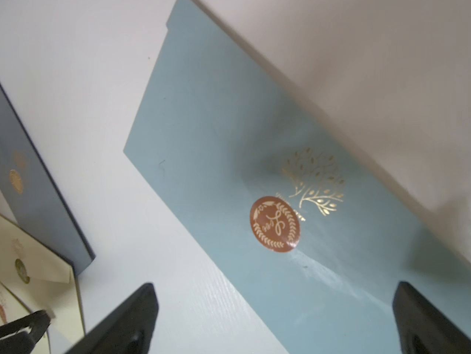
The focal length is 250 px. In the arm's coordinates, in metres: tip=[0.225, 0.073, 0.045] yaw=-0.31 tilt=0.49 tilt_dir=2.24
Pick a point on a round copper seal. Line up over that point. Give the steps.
Round copper seal: at (272, 216)
Where the gripper would land: (304, 245)
Offset right in the picture: about -0.019 m
Offset up in the picture: about 0.012 m
Picture right, in the arm's axes = (cos(yaw), sin(yaw)) = (cos(-0.31), sin(-0.31)) = (0.952, -0.305)
Picture up, in the arm's axes = (-sin(yaw), cos(yaw)) = (0.305, 0.952)
Move = offset right * picture right + offset up * picture up = -0.019 * (0.952, -0.305) + 0.012 * (0.305, 0.952) = (-0.014, 0.017) m
New position = tip + move = (0.225, 0.073) + (-0.014, 0.017) = (0.211, 0.090) m
Distance to move = sqrt((-0.014)^2 + 0.017^2) = 0.022 m
Already lined up (within 0.02 m)? 0.022 >= 0.02, so no
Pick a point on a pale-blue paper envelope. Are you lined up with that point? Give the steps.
Pale-blue paper envelope: at (223, 134)
Where the gripper would land: (304, 245)
Offset right in the picture: about -0.049 m
Offset up in the picture: about 0.051 m
Picture right, in the arm's axes = (cos(yaw), sin(yaw)) = (cos(-0.31), sin(-0.31)) = (0.952, -0.305)
Picture up, in the arm's axes = (-sin(yaw), cos(yaw)) = (0.305, 0.952)
Move = offset right * picture right + offset up * picture up = -0.049 * (0.952, -0.305) + 0.051 * (0.305, 0.952) = (-0.031, 0.063) m
New position = tip + move = (0.225, 0.073) + (-0.031, 0.063) = (0.194, 0.136) m
Distance to move = sqrt((-0.031)^2 + 0.063^2) = 0.070 m
Lined up (within 0.02 m)? 0.070 >= 0.02, so no
